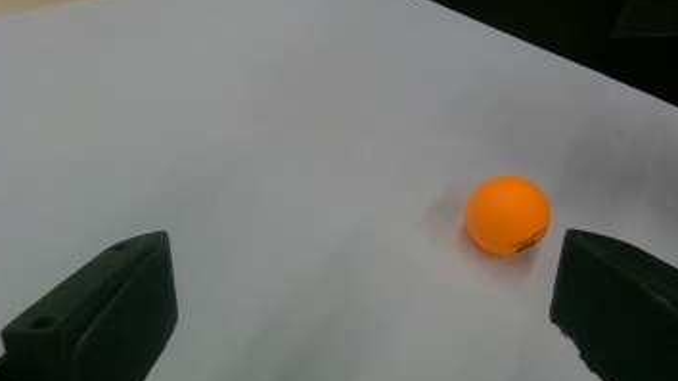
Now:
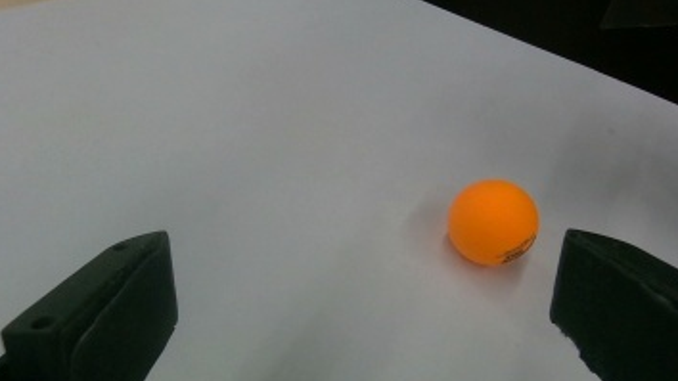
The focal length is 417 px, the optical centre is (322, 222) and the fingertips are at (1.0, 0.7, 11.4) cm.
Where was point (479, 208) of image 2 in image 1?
[495, 201]
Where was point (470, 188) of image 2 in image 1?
[486, 183]
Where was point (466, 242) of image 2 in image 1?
[481, 233]
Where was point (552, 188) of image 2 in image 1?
[562, 186]
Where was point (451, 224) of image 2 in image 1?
[467, 217]
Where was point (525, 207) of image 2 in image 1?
[538, 202]
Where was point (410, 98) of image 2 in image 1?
[425, 99]
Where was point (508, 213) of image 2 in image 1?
[522, 207]
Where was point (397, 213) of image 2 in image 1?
[415, 206]
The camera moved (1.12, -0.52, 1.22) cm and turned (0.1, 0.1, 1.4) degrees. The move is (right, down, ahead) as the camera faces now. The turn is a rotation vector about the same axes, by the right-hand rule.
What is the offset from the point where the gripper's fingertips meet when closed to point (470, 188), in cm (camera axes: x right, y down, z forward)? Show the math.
In image 1: (486, 183)
Lens distortion: small
Without the rotation = (486, 183) rotated by (-0.1, -0.1, -1.4) degrees = (484, 180)
Parallax in x = 484 − 470 = 14 px
Pixels from centre = 484 − 322 = 162 px
Depth = (focal length × move right − pixels from centre × move ahead) / parallax = (417 × 1.12 − 162 × 1.22) / 14 = (467.04 − 197.64) / 14 = 269.4 / 14 = 19.2 cm
Right of the camera = (x − centre x) × depth / focal length = (470 − 322) × 19.2 / 417 = 6.8 cm
Down from the camera = (y − centre y) × depth / focal length = (188 − 222) × 19.2 / 417 = -1.6 cm
From the fingertips = (right, down, depth) − fingertips = (6.8, -1.6, 19.2) − (1.0, 0.7, 11.4) = (5.8, -2.3, 7.8) cm
Would closing now pinch that exact spot? no
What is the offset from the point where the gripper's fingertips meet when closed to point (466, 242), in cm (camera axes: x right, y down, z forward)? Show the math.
In image 1: (481, 233)
Lens distortion: small
Without the rotation = (481, 233) rotated by (-0.1, -0.1, -1.4) degrees = (480, 230)
Parallax in x = 480 − 466 = 14 px
Pixels from centre = 480 − 322 = 158 px
Depth = (focal length × move right − pixels from centre × move ahead) / parallax = (417 × 1.12 − 158 × 1.22) / 14 = (467.04 − 192.76) / 14 = 274.28 / 14 = 19.6 cm
Right of the camera = (x − centre x) × depth / focal length = (466 − 322) × 19.6 / 417 = 6.8 cm
Down from the camera = (y − centre y) × depth / focal length = (242 − 222) × 19.6 / 417 = 0.9 cm
From the fingertips = (right, down, depth) − fingertips = (6.8, 0.9, 19.6) − (1.0, 0.7, 11.4) = (5.8, 0.2, 8.2) cm
Would closing now pinch that exact spot? no
